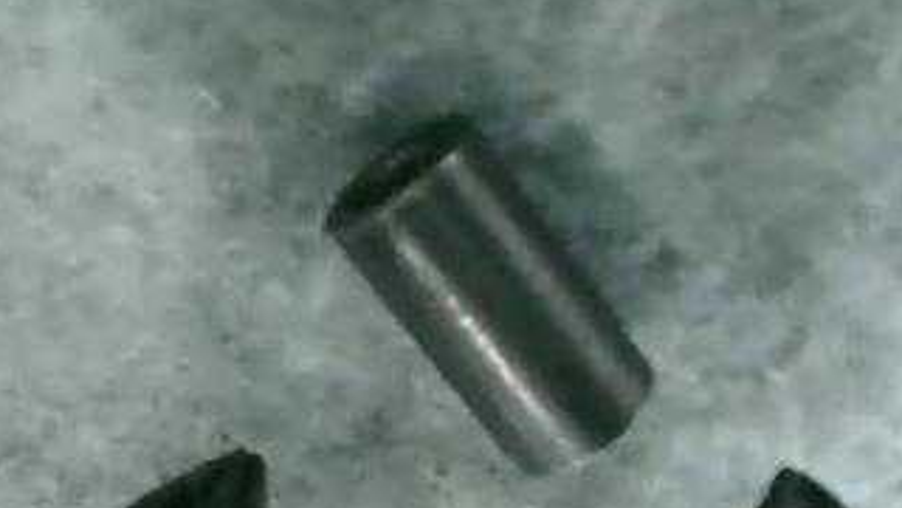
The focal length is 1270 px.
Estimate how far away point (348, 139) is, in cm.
13.8
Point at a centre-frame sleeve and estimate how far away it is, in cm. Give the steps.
Pixel: (491, 297)
Endpoints: (386, 160), (608, 441)
Size in the image = sqrt((608 - 386)^2 + (441 - 160)^2) = 358 px
Physical size: about 3.9 cm
Depth = focal length * physical size / size in the image = 1270 * 3.9 / 358 = 13.8 cm
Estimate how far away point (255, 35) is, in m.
0.132
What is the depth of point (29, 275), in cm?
14.2
